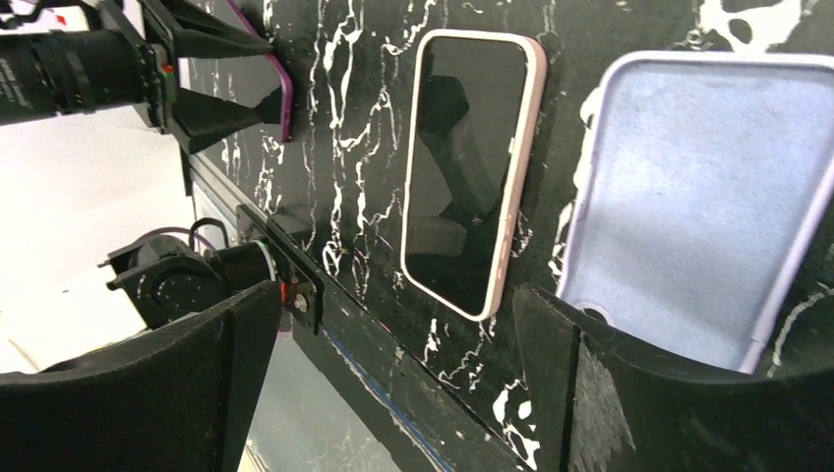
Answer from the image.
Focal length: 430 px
Does the TCP fall short of the case at pixel column 687, row 196 after 0.016m along its heading?

yes

How far ahead of the fingertips, in the direction they point, is the phone at pixel column 473, row 168 in m? Tell me briefly.

0.089m.

Find the left/right offset of the case at pixel column 687, row 196 relative to the tips of the gripper. (Unit: m) Tell me briefly.

Probably 0.109m to the right.

Lateral offset, tool tip to the phone at pixel column 473, row 168 in m? Tell me briefly.

Should be 0.038m to the right.

